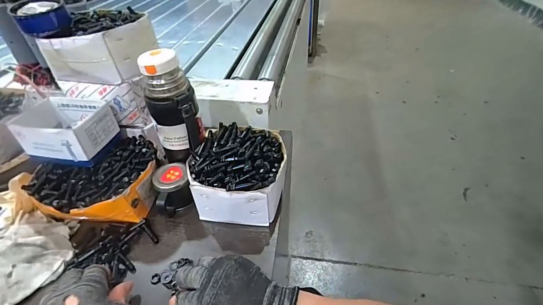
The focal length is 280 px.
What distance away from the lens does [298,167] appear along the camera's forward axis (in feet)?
5.190

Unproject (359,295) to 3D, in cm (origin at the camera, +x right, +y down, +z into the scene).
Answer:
(31.3, 51.0, 99.6)

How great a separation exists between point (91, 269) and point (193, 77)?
0.524m

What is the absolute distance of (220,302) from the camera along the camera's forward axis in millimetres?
294

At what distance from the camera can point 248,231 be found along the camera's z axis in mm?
433

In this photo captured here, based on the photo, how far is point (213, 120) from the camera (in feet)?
2.152

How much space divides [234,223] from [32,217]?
31.8cm

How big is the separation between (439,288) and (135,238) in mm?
1061

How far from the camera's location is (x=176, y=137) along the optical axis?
454 mm

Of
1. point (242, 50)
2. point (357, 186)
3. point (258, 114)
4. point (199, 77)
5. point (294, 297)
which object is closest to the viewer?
point (294, 297)

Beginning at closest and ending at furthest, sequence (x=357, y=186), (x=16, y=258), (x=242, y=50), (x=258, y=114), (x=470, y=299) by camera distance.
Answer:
(x=16, y=258), (x=258, y=114), (x=242, y=50), (x=470, y=299), (x=357, y=186)

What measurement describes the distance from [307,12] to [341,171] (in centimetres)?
144.2

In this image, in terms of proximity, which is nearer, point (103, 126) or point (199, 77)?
point (103, 126)

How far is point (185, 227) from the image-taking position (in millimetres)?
446

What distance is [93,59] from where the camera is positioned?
0.434m

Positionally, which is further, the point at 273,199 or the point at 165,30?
the point at 165,30

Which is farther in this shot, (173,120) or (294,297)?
(173,120)

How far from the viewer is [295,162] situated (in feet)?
5.254

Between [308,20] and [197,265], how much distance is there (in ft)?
7.334

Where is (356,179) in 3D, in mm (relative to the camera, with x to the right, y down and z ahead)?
(397, 126, 1303)

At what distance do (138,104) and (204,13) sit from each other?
2.900 ft

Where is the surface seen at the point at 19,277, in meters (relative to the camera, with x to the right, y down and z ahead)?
(-0.339, 0.169, 0.377)

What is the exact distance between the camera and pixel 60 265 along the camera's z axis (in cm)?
40.4
